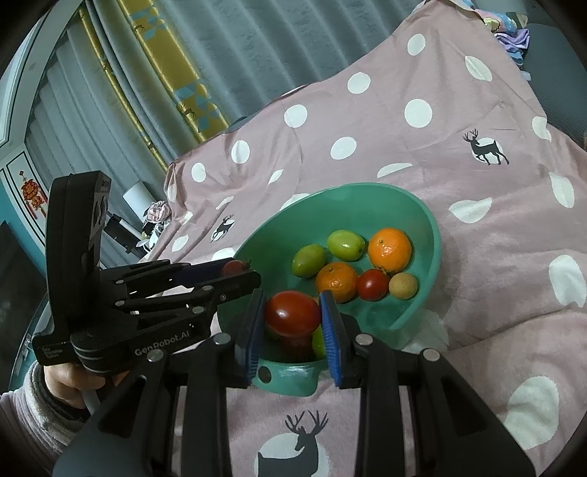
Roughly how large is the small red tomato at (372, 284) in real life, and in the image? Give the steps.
Real size ~ 3.1 cm
Opposite edges: (371, 301), (374, 268)
Apparent size = sqrt((374 - 371)**2 + (301 - 268)**2) = 33 px
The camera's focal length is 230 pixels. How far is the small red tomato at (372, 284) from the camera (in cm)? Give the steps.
Distance from the camera = focal length * real size / apparent size = 230 * 3.1 / 33 = 21.6 cm
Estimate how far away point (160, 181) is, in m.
1.259
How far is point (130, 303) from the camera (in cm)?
10.6
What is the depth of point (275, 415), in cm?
15.3
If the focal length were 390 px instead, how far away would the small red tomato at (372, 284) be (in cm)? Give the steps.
Distance from the camera = focal length * real size / apparent size = 390 * 3.1 / 33 = 36.6 cm
